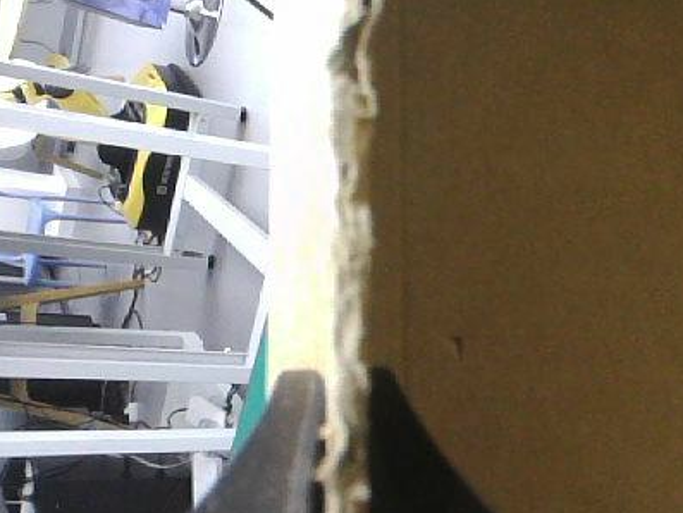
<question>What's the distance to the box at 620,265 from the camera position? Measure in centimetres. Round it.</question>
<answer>18</answer>
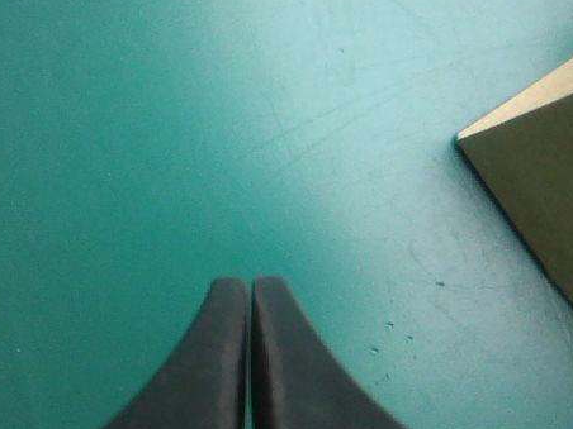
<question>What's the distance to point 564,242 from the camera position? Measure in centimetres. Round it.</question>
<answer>28</answer>
